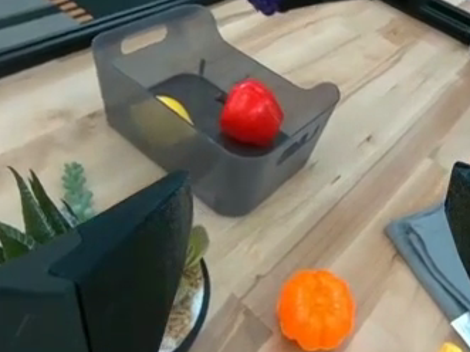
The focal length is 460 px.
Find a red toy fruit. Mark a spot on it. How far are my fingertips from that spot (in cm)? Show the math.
Where the fingertips would meet: at (317, 188), depth ≈ 11.0 cm
Red toy fruit: at (252, 111), depth ≈ 42.0 cm
Ahead = object depth - fingertip depth = 42.0 - 11.0 = 31.0 cm
Right of the fingertips ≈ -3.0 cm
Down from the fingertips ≈ -1.6 cm
Distance = √(ahead² + right² + down²) = √(31.0² + (-3.0)² + (-1.6)²) = 31.2 cm
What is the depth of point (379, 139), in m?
0.50
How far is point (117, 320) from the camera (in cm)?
7.0
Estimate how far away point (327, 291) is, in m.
0.31
